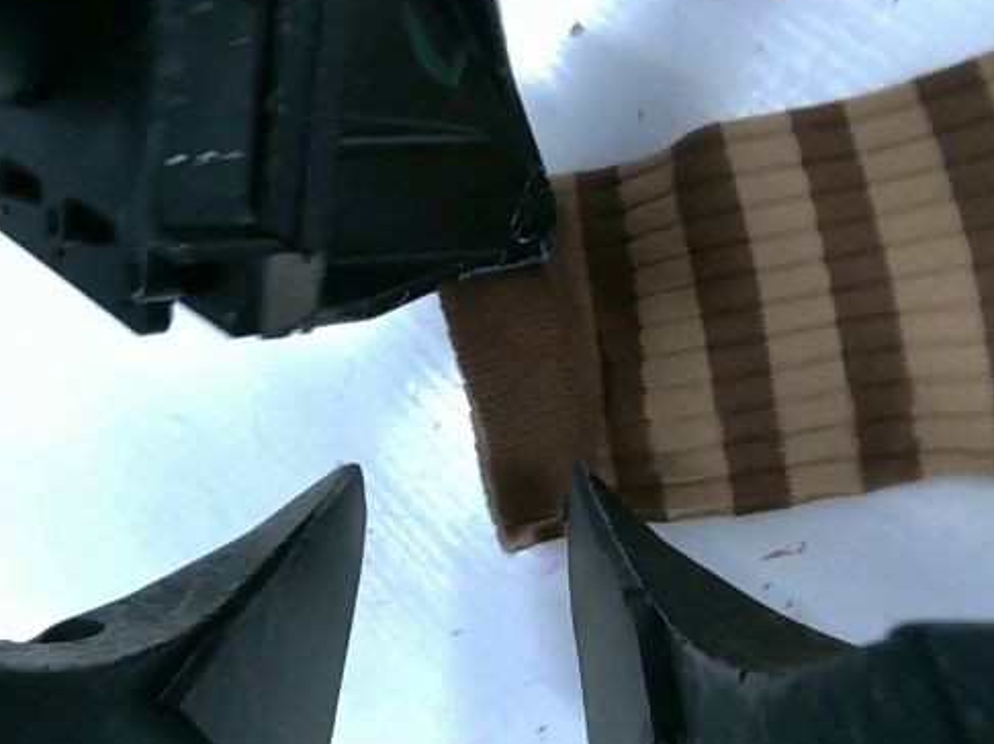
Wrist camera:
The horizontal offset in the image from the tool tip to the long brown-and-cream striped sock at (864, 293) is 8 cm right.
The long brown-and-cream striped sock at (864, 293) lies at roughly 15 cm from the camera.
